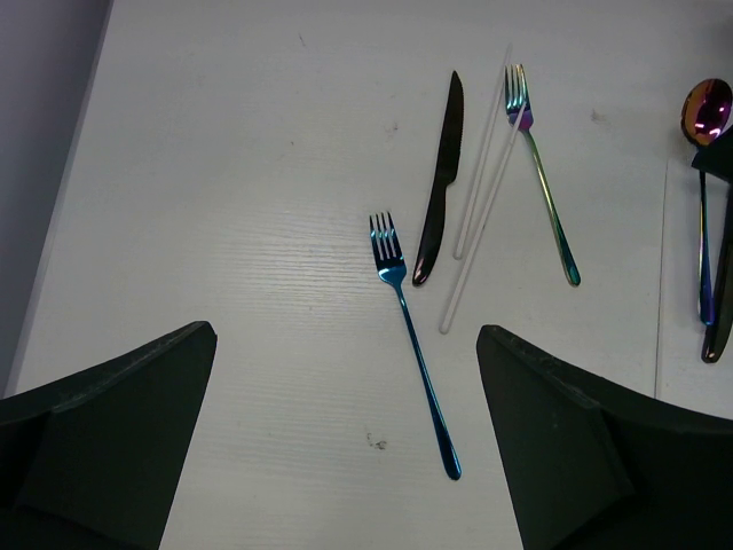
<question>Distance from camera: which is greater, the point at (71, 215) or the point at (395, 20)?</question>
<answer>The point at (395, 20) is the more distant one.</answer>
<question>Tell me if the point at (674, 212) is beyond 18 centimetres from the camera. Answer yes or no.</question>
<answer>yes</answer>
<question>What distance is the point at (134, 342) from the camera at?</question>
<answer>About 35.4 centimetres.</answer>
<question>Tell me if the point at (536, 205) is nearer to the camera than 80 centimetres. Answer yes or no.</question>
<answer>yes</answer>
